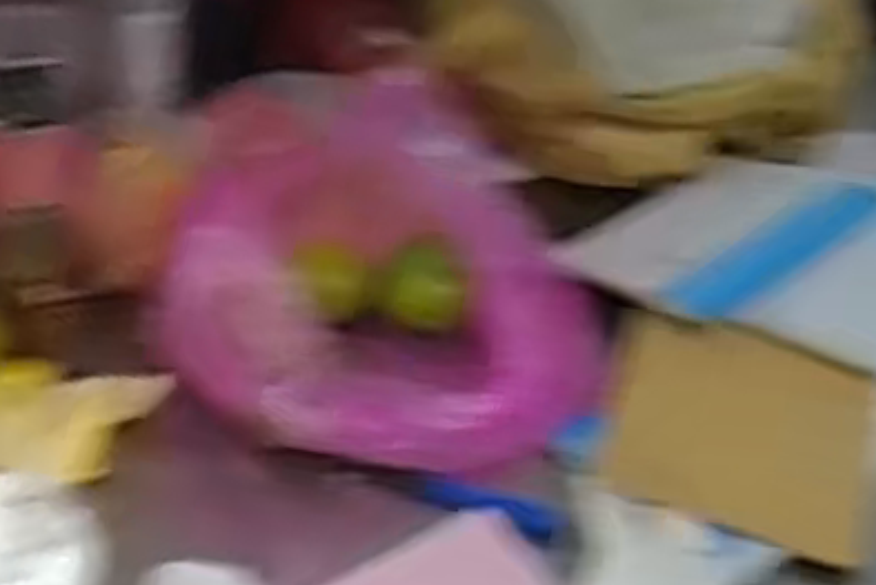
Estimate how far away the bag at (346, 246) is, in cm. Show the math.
Opposite edges: (148, 322), (600, 322)
Physical span ≈ 25.5 cm
Span in the image = 600 − 148 = 452 px
Focal length ≈ 1420 px
Distance from the camera = focal length × physical span / span in the image = 1420 × 25.5 / 452 = 80.1 cm
